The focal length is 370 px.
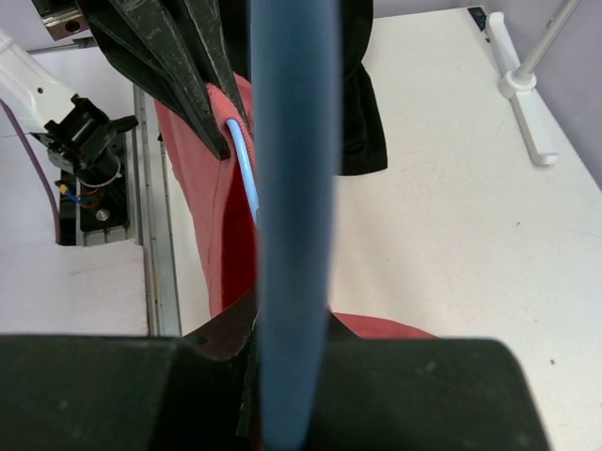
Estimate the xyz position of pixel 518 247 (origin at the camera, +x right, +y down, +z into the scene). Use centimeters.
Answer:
(33.5, 2.6, 56.3)

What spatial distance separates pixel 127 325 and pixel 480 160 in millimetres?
611

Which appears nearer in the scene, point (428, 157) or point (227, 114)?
point (227, 114)

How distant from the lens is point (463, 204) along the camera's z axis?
591 millimetres

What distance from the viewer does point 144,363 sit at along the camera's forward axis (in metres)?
0.033

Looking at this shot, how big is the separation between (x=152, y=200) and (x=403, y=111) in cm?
46.1

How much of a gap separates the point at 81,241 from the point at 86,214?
4.2 centimetres

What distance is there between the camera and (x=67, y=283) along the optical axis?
0.515 metres

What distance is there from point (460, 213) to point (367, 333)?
0.812 feet

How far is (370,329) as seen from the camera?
502mm

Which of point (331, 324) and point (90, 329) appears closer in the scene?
point (331, 324)

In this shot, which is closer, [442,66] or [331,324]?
[331,324]

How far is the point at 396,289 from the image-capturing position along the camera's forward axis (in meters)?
0.528

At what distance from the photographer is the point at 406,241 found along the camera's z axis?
1.837ft

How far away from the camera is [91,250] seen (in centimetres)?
53.6

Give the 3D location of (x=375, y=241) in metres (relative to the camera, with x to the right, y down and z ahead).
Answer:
(0.113, 0.015, 0.559)

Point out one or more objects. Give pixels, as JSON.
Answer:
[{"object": "hanger", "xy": [292, 188]}]

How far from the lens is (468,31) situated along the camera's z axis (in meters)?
0.765
